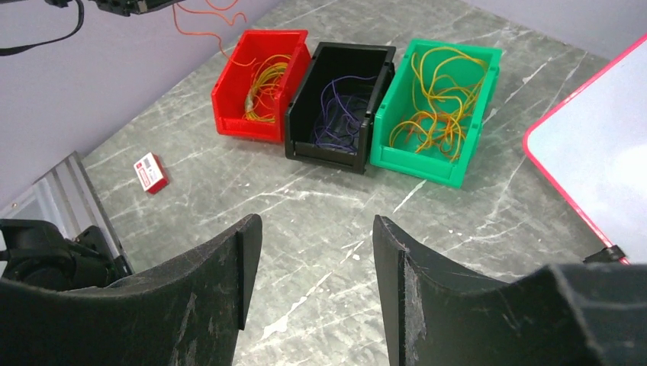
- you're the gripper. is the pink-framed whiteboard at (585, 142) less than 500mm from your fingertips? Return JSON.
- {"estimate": true}
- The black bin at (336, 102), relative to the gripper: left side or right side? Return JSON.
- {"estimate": "right"}
